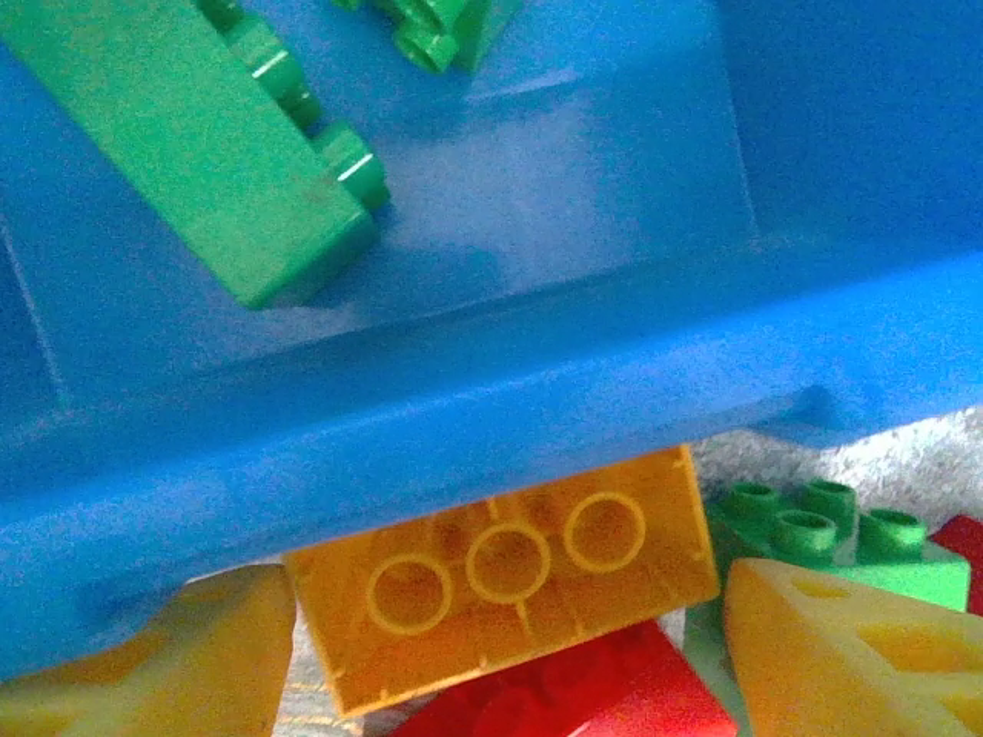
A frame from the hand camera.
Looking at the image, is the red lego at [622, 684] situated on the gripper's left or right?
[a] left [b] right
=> [b] right
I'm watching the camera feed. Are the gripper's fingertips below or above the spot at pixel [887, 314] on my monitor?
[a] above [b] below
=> [b] below
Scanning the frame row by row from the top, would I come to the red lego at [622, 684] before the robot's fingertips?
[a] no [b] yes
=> [a] no
